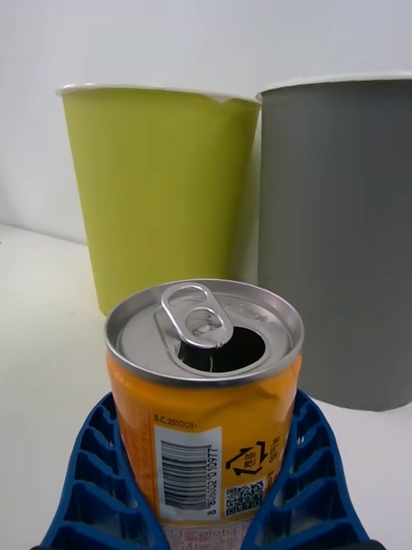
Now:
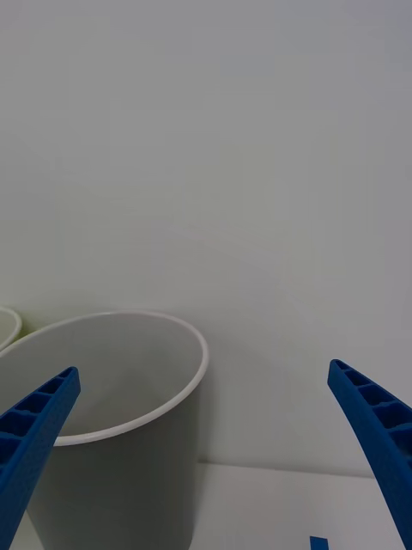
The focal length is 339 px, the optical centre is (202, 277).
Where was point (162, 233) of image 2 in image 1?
out of view
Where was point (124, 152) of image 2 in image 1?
out of view
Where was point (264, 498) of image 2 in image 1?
out of view
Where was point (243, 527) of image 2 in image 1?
out of view
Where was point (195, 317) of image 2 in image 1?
out of view
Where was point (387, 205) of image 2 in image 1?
out of view
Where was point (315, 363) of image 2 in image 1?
out of view
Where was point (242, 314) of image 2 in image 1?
out of view
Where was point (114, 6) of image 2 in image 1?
out of view
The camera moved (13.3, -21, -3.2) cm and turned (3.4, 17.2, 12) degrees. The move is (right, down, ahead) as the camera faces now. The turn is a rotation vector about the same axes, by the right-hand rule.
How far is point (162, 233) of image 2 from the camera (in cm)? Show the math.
Same point in image 1: out of view, so can't triangulate
Depth by eye ≈ 37.7 cm
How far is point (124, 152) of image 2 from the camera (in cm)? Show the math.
Same point in image 1: out of view, so can't triangulate
Depth by eye ≈ 35.6 cm
